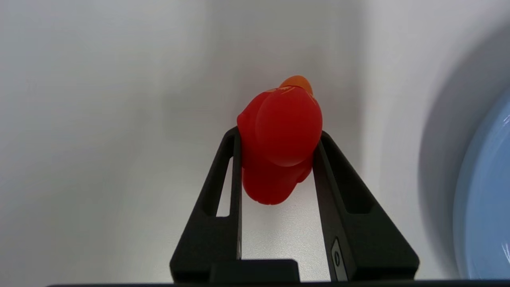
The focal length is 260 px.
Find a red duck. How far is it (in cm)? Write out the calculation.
Location: (287, 131)
Opposite edges: (241, 144), (320, 137)
Apparent span = √((320 - 241)² + (144 - 137)²) = 79 px
True span ≈ 3.3 cm
Depth = focal length · true span / apparent span = 260 · 3.3 / 79 = 10.9 cm
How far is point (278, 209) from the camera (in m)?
0.143
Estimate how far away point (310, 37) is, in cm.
14.2
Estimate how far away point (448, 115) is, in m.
0.144
